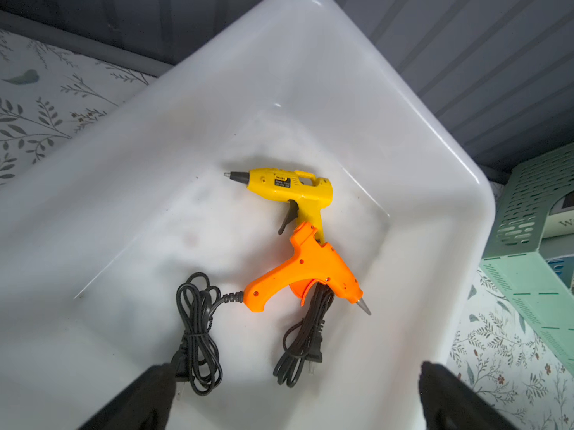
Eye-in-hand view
- Rotating the picture 90 degrees counterclockwise, which would sit farther left, the yellow glue gun at column 276, row 184 or the orange glue gun at column 314, row 264?
- the yellow glue gun
- Reading the image line by line, starting at the top like a page of text, which of the orange glue gun at column 314, row 264 or the yellow glue gun at column 276, row 184 comes later?
- the orange glue gun
